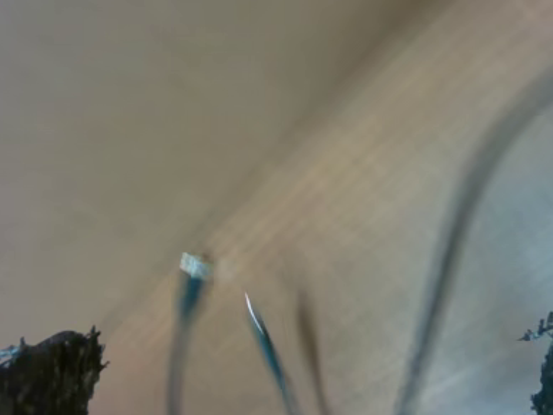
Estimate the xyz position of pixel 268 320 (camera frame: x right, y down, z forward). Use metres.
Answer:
(-0.004, 0.069, 0.291)

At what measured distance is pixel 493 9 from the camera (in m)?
0.223

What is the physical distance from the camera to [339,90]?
0.898 ft

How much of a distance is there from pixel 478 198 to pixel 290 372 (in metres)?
0.146

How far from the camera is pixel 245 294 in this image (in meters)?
0.308

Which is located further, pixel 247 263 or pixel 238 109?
pixel 247 263

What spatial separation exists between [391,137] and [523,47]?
0.080m

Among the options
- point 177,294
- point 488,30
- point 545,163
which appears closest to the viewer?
point 545,163

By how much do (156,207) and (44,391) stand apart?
0.227m

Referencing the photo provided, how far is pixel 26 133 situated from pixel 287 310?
6.53 inches

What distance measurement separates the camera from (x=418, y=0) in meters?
0.237

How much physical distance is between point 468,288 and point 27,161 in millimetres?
222

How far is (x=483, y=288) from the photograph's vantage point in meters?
0.204

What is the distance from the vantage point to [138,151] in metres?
0.260

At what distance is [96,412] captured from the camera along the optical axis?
1.315 ft

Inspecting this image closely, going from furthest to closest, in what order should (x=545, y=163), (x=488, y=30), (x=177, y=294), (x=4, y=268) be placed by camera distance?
(x=177, y=294)
(x=4, y=268)
(x=488, y=30)
(x=545, y=163)

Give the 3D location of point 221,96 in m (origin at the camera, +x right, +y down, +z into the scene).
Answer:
(-0.028, -0.059, 0.247)

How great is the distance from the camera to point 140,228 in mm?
317

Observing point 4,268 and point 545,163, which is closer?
point 545,163

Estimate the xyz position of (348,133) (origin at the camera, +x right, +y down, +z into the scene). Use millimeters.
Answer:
(44, -45, 274)

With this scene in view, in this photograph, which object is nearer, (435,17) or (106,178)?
(435,17)

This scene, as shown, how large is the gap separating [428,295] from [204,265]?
6.79 inches

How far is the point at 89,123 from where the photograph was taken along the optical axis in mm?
233
